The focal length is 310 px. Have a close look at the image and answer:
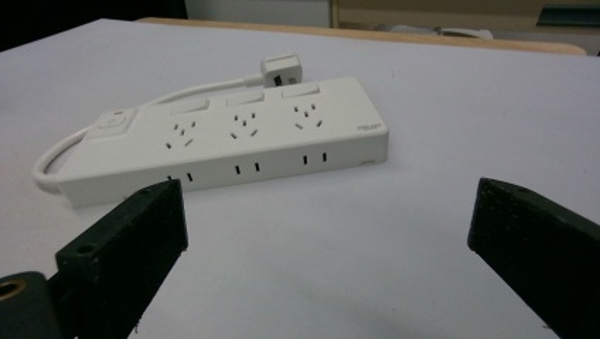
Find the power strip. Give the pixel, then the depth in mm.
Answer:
(234, 134), 206 mm

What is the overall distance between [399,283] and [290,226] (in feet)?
0.208

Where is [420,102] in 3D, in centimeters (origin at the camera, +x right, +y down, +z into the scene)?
(10.4, -5.7, 26.2)

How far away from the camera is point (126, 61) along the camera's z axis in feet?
1.366

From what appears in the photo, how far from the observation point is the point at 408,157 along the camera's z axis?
0.208 metres

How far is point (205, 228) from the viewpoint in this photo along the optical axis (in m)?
0.179

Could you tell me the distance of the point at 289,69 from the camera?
27.4cm

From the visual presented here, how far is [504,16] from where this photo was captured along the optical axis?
3.938 feet

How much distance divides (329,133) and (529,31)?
1.441 m

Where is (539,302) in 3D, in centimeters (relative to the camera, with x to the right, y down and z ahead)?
(5.8, 3.3, 7.4)

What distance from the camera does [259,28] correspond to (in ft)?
1.766

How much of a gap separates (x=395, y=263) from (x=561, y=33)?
4.670 feet

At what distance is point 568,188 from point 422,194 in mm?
81

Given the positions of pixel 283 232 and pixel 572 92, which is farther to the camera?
pixel 572 92

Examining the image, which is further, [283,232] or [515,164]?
[515,164]

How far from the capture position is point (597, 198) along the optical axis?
0.167 meters

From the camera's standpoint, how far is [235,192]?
19.9 cm
